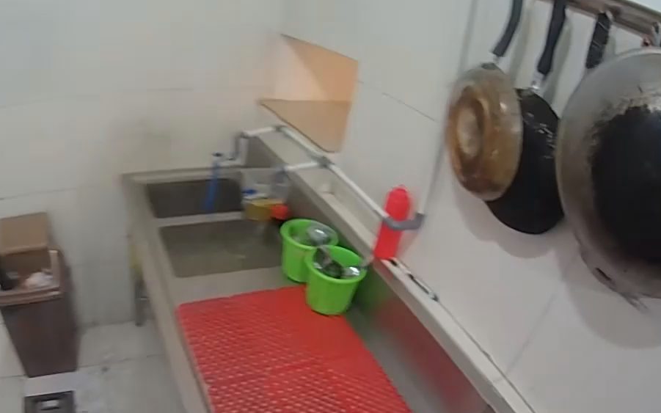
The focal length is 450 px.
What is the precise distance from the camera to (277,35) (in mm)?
1911

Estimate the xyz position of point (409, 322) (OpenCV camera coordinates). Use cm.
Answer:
(21.1, 29.5, 113.5)

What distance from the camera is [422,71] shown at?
1852mm

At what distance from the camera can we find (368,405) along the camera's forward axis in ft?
3.305

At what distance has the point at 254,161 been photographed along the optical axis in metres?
2.074

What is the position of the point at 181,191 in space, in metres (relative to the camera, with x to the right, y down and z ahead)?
(-0.551, -0.062, 1.618)

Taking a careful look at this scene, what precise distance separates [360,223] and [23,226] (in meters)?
1.320

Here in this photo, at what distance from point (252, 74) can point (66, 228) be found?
3.541 ft

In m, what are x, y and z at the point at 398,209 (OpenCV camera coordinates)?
(0.180, 0.005, 1.194)

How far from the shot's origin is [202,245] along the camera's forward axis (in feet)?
4.935

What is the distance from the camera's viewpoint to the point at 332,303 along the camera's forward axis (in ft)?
4.063

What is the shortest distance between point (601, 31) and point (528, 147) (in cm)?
26.5

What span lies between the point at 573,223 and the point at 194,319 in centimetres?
94.6

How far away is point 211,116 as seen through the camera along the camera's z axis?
189.0cm

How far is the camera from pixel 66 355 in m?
1.852

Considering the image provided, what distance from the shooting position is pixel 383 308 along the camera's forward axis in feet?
3.949
